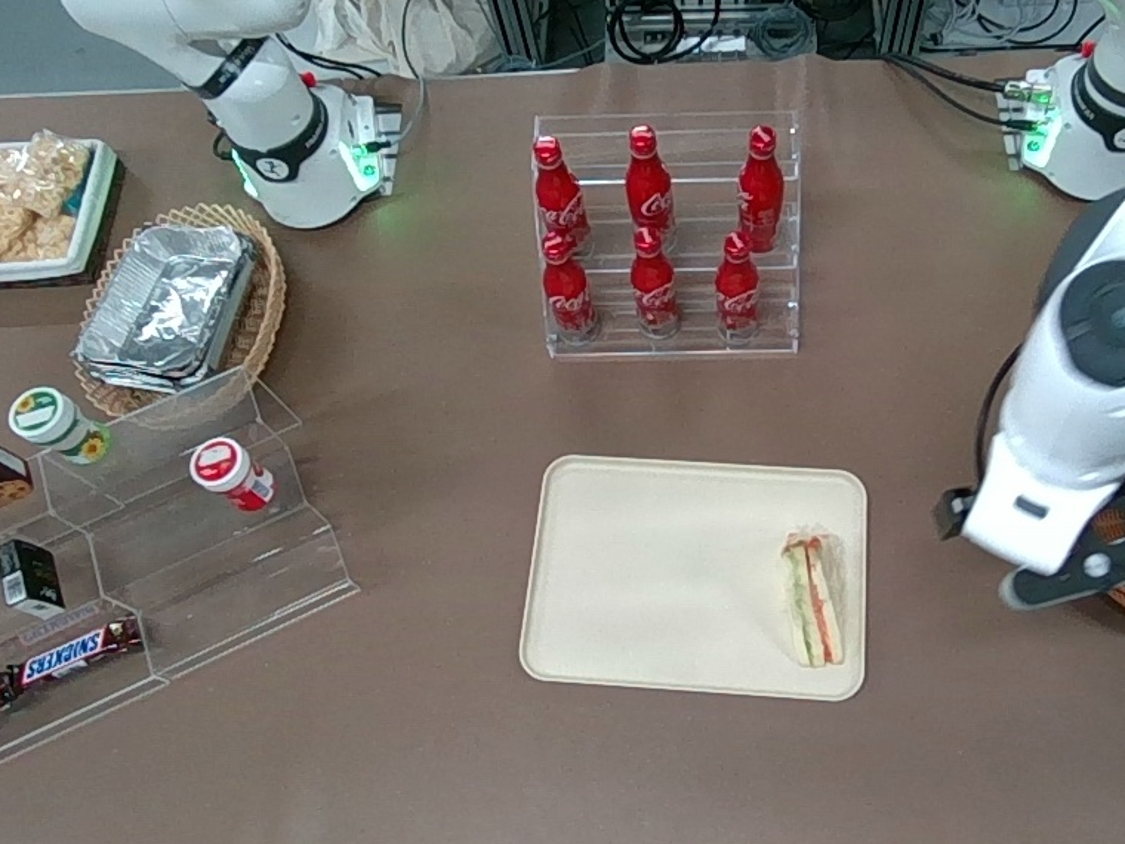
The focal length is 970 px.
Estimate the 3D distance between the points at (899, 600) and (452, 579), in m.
0.505
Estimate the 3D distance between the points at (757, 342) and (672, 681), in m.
0.426
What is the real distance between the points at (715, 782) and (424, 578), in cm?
40.0
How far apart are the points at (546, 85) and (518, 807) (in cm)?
95.9
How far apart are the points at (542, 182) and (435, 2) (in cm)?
138.4
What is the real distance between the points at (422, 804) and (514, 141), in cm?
86.7
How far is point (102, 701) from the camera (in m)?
1.063
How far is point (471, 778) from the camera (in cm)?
101.8
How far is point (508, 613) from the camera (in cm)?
108.2
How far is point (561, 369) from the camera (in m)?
1.196
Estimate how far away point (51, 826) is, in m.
1.016
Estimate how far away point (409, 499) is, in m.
1.143
